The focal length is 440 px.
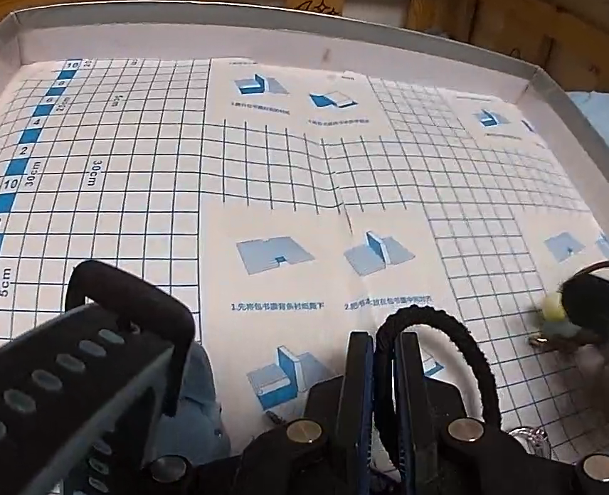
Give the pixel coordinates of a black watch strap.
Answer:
(26, 401)

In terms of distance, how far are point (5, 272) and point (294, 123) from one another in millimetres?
143

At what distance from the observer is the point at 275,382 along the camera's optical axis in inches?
5.13

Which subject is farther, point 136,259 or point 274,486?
point 136,259

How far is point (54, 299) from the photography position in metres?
0.128

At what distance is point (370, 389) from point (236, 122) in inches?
5.49

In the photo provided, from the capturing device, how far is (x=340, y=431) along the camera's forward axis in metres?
0.080

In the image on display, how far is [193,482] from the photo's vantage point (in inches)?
2.76

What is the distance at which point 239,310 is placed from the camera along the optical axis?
0.464ft

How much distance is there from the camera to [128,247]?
0.145 metres

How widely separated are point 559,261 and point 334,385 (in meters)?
0.141

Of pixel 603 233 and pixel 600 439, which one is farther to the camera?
pixel 603 233

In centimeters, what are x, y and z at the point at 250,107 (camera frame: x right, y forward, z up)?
(-2.7, 20.2, 6.6)

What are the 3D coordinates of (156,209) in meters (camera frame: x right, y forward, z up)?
(-0.055, 0.156, 0.014)

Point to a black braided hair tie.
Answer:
(460, 344)

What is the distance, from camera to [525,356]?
15.0 cm

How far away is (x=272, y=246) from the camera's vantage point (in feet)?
0.522

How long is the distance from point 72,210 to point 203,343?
2.82 inches

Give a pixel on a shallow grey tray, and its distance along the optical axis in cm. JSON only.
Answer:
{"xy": [261, 17], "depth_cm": 21.8}

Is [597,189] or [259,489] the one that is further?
[597,189]
